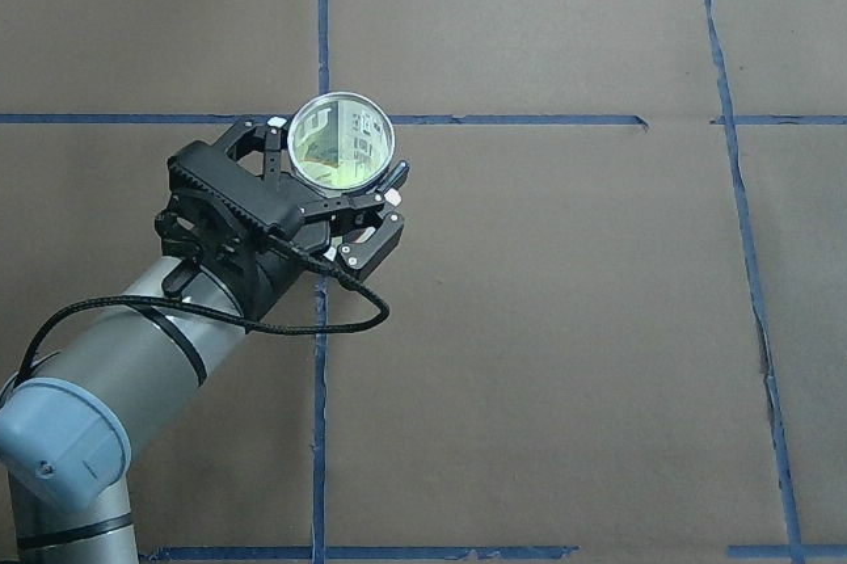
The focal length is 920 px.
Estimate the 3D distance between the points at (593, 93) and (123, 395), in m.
0.58
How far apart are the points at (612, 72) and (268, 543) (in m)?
0.56
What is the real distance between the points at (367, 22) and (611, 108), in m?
0.26
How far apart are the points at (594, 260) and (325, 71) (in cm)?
32.1
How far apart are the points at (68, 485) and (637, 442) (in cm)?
50.0
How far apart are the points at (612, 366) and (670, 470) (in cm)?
9.8
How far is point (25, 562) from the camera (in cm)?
58.7
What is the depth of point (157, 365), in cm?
53.1
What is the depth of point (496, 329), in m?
0.82
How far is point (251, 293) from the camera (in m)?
0.58
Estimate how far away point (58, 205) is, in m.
0.86
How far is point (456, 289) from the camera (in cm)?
83.7
